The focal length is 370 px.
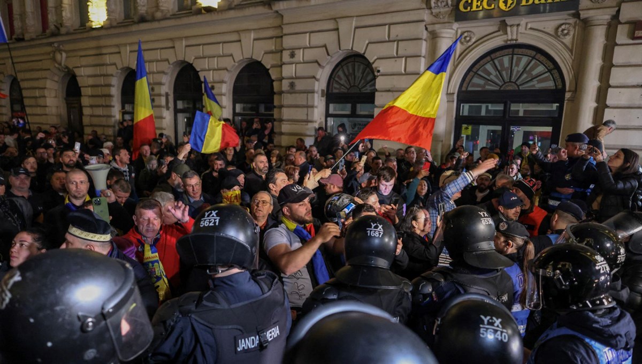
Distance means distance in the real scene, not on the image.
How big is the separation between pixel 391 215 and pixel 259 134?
933cm

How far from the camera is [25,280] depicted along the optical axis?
3.29 feet

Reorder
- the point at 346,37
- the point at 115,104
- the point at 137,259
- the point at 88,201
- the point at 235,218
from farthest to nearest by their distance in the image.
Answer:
1. the point at 115,104
2. the point at 346,37
3. the point at 88,201
4. the point at 137,259
5. the point at 235,218

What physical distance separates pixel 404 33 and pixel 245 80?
616cm

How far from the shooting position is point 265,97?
13367 millimetres

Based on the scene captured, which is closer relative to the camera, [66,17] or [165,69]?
[165,69]

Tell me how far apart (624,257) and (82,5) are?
2227 centimetres

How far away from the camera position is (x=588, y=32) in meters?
8.30

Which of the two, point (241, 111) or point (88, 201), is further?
point (241, 111)

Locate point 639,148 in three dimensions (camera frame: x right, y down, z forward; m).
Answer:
(7.03, -0.74, 8.23)

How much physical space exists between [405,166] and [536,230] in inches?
147

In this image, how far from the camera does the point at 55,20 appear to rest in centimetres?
1844

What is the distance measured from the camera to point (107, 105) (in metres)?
17.2

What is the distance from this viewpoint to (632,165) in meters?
4.77

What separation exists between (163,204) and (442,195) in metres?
2.83

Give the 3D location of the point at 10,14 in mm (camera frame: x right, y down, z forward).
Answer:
(-17047, -9177, 20438)

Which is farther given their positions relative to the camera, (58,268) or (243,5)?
(243,5)

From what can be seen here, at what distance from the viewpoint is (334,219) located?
10.8 feet

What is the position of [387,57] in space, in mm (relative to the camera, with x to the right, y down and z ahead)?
(1884, -3518, 10531)

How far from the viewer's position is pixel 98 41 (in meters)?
17.0

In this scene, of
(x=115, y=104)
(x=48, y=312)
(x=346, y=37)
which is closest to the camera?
(x=48, y=312)

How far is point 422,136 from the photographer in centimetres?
539

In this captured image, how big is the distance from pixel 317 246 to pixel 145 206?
161 cm
